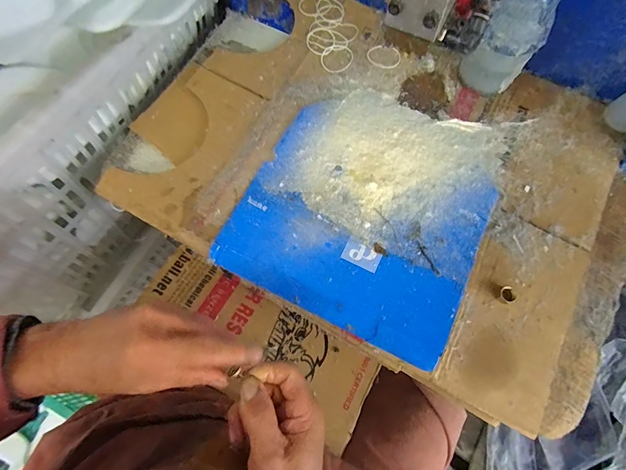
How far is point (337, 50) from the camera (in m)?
0.537
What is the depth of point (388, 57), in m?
0.542
